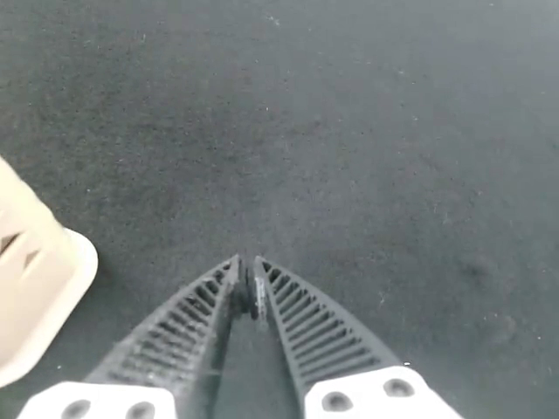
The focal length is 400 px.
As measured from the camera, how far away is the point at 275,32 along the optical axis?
0.286 m

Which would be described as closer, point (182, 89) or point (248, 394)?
point (248, 394)

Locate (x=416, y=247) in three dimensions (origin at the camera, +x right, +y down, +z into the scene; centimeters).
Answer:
(7.7, 2.4, 21.5)

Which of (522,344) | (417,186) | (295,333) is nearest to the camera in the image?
(295,333)

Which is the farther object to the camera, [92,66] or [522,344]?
[92,66]

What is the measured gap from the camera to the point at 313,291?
0.350 feet

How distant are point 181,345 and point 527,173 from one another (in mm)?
241

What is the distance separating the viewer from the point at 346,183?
23.0 cm

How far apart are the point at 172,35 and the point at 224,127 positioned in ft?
0.283

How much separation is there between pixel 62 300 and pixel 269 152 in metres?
0.131

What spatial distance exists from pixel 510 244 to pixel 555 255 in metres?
0.026

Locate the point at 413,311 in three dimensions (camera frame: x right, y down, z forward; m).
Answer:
(0.069, 0.054, 0.199)

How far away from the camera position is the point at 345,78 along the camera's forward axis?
0.269 meters

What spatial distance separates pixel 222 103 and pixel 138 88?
0.053 m

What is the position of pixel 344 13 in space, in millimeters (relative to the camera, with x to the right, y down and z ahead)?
(53, -144, 301)

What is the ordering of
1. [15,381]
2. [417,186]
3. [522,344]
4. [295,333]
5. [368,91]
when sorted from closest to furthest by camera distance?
[295,333] < [15,381] < [522,344] < [417,186] < [368,91]

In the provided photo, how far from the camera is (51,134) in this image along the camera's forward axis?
226 millimetres

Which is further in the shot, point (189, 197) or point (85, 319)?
point (189, 197)

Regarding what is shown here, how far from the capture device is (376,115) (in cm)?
25.7

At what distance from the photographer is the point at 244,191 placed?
22.2 cm

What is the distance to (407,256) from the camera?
21.2 centimetres

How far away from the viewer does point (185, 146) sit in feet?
0.761

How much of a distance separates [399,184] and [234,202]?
0.097 m
